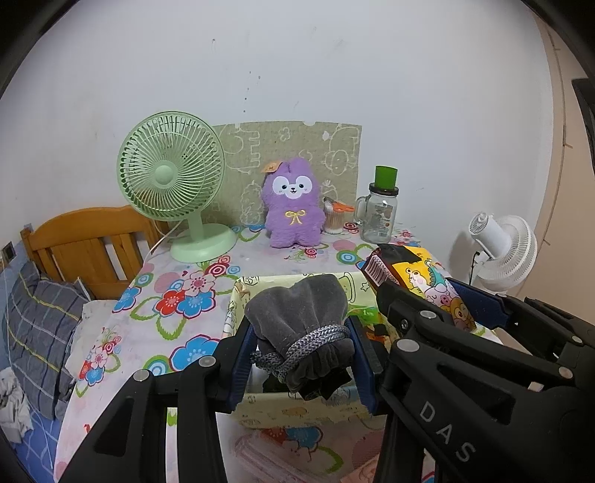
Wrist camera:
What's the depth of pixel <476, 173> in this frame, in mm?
592 mm

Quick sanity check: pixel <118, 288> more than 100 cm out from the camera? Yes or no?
no

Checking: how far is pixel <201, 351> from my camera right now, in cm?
28.4 cm

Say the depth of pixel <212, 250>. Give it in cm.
48.7 cm

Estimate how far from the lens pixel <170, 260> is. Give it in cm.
47.7 cm

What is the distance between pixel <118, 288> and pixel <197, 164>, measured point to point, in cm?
66.3 cm

